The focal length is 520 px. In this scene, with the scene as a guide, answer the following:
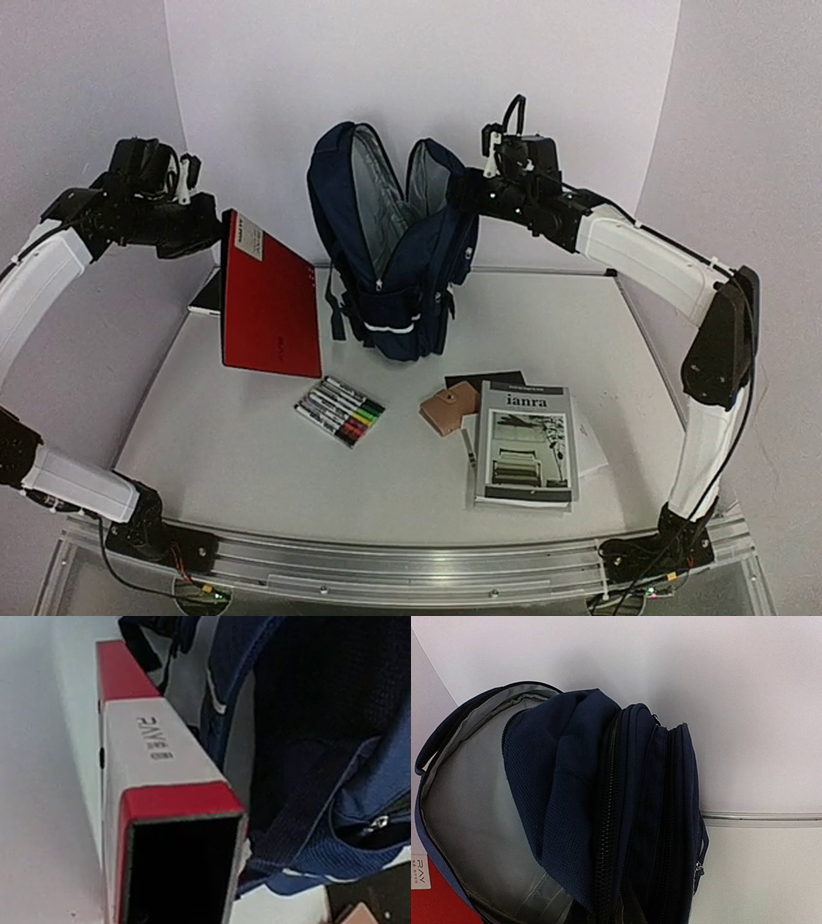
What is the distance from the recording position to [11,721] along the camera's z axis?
1.464 feet

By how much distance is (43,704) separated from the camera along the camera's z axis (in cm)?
46.6

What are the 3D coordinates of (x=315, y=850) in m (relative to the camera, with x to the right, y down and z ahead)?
(0.076, 0.056, 0.350)

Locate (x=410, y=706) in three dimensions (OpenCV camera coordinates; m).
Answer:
(0.097, -0.027, 0.231)

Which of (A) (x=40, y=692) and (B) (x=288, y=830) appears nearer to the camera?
(B) (x=288, y=830)

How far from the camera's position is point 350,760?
0.271m

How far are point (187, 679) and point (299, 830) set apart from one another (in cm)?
29.6

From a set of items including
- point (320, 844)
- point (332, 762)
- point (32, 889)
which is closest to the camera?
point (332, 762)

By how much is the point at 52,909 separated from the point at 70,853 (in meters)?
0.053

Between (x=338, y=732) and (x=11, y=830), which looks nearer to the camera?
(x=338, y=732)

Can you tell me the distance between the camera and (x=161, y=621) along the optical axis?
0.529m

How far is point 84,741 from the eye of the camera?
0.477 meters

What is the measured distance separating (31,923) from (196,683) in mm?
297

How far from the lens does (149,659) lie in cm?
52.5

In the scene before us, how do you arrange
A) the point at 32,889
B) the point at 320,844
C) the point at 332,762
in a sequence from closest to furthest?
the point at 332,762 < the point at 320,844 < the point at 32,889

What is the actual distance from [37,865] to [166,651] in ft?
0.847

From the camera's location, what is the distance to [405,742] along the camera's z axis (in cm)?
25.1

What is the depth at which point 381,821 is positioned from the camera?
1.098ft

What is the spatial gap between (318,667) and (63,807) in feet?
0.847

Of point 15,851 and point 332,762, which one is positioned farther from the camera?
point 15,851

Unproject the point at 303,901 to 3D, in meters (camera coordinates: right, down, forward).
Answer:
(0.107, 0.143, 0.542)

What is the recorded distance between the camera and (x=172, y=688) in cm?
53.1

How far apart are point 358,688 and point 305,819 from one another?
0.078 metres
